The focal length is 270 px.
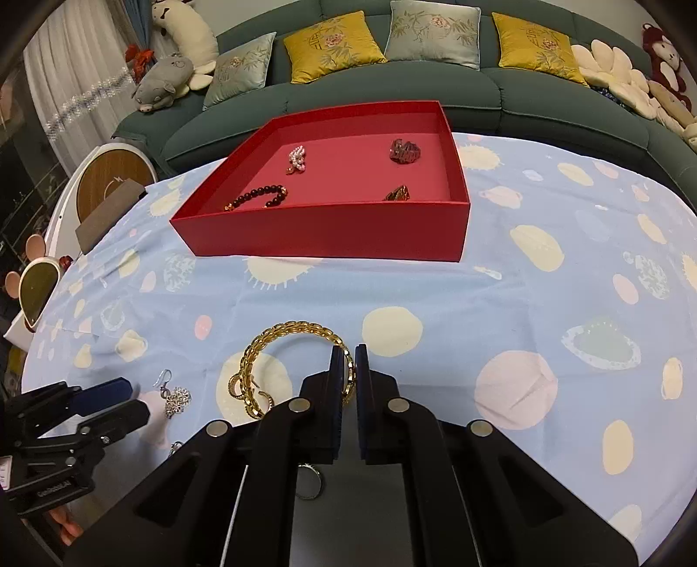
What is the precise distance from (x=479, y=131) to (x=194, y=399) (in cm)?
96.4

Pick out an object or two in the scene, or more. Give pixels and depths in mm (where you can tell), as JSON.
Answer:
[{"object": "red box", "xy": [327, 231], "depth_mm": 176}, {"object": "dark bead bracelet", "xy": [259, 199]}, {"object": "gold braided bracelet", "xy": [278, 332]}, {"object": "green sofa", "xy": [392, 87], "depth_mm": 664}, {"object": "dark red brooch", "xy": [405, 151], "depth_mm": 262}]

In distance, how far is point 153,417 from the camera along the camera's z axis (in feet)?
0.46

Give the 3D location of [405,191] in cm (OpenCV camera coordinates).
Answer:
(5.0, -8.0, 22.2)

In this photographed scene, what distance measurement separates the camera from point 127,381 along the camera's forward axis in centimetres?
14.2

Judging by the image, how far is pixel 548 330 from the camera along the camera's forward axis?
0.418ft

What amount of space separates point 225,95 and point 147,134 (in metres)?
0.45

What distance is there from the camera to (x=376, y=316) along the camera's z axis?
160 millimetres

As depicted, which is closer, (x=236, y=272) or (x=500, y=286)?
(x=500, y=286)

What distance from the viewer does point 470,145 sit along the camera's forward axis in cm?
27.4

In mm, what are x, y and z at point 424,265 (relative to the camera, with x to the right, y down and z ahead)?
(51, -11, 176)

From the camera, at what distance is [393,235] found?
0.17m

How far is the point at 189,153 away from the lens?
932mm

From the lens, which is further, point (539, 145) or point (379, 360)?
point (539, 145)

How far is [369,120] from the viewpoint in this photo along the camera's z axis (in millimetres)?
317

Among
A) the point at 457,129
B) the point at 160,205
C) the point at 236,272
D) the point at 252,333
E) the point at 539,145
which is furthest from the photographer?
the point at 457,129

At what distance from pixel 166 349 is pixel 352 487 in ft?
0.56

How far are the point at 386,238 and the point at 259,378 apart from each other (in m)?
0.12
